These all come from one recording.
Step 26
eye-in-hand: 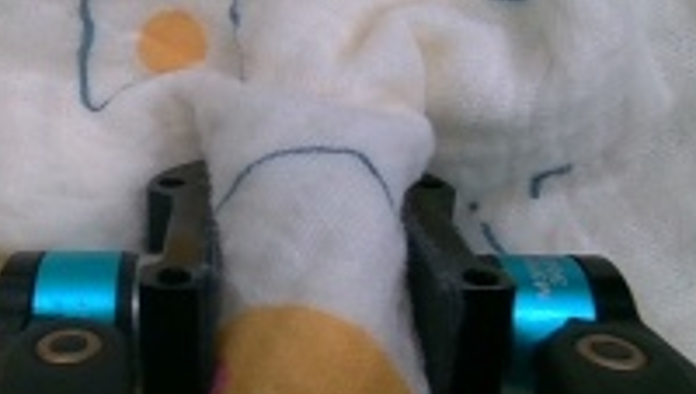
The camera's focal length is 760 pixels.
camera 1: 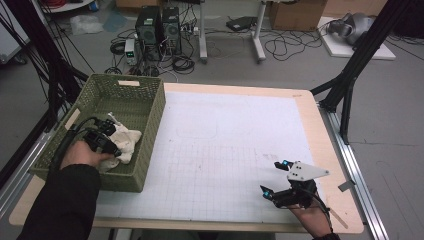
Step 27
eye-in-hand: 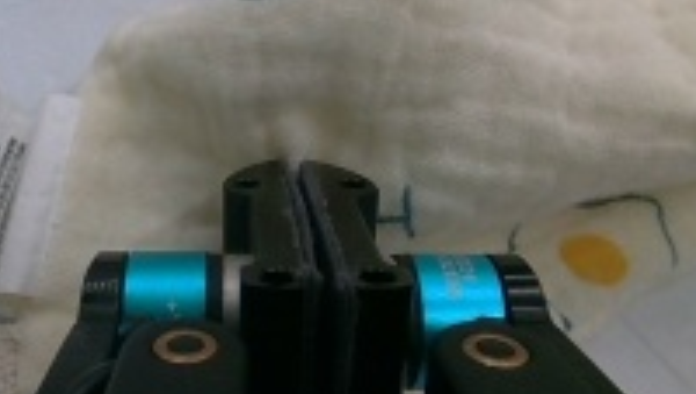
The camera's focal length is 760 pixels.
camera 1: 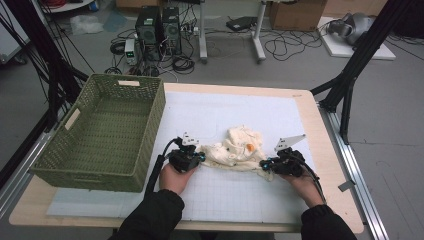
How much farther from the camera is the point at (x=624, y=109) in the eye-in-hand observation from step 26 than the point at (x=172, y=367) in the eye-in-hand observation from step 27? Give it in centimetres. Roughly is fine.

4 centimeters

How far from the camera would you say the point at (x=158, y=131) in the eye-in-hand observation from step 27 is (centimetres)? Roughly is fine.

10 centimeters

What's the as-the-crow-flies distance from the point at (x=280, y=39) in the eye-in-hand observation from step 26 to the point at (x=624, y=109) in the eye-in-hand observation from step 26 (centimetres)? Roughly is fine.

4 centimeters

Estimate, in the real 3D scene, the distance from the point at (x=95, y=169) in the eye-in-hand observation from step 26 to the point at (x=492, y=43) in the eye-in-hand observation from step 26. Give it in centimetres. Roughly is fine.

5 centimeters

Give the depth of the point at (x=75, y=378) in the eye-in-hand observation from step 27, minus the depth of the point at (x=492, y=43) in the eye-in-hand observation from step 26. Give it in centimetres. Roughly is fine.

-3 centimeters

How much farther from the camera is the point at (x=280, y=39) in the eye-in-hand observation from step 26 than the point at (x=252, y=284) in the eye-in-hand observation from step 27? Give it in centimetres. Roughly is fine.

2 centimeters

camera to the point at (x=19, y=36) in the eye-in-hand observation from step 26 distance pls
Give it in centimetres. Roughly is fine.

9 centimeters

